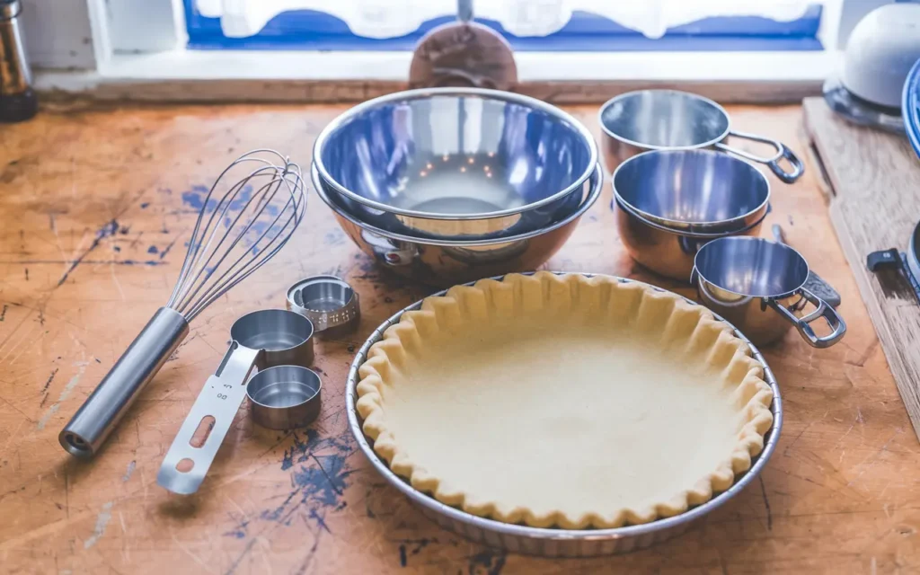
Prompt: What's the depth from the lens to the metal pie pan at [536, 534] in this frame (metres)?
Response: approx. 0.787m

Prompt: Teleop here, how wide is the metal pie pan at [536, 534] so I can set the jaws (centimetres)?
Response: approx. 21.2cm

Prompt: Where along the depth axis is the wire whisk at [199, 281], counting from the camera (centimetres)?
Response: approx. 101.6cm

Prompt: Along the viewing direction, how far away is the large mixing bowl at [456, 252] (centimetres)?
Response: approx. 93.3cm

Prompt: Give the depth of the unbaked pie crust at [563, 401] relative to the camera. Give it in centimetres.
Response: approx. 89.1cm

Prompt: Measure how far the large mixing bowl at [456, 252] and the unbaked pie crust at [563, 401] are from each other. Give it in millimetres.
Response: approx. 120mm

